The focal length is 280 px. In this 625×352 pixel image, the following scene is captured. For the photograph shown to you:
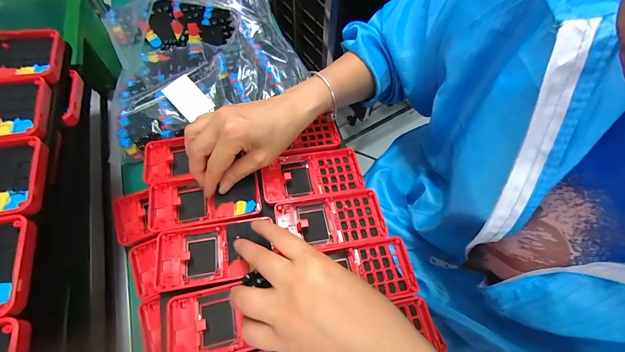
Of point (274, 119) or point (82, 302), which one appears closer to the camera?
point (274, 119)

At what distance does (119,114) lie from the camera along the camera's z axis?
0.390m

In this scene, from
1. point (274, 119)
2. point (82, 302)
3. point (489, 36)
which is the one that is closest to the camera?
point (489, 36)

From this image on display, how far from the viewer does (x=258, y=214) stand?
0.320 meters

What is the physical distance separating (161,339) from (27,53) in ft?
0.987

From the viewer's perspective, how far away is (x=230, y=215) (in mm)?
318

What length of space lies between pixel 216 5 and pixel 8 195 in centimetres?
45.3

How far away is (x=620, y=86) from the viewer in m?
0.150

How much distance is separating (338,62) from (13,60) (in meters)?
0.328

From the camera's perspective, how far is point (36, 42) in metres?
0.260

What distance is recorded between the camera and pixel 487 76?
10.08 inches

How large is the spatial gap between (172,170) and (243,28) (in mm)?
277

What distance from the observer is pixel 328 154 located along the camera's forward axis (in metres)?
0.369

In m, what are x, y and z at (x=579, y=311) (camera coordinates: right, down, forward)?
(0.172, 0.087, 0.182)

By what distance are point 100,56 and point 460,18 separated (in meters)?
0.477

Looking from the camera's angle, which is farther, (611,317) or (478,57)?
(478,57)

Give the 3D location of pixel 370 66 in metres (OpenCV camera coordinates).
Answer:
(0.076, -0.144, 0.372)

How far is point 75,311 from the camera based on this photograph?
1.200 feet

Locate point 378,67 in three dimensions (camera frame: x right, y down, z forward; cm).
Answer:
(8.8, -14.4, 37.7)

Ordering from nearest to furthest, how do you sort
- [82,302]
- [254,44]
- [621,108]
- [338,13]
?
[621,108] → [82,302] → [254,44] → [338,13]

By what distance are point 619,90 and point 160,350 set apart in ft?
1.357

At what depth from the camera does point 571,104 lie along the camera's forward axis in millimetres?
162

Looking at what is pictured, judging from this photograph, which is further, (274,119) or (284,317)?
(274,119)
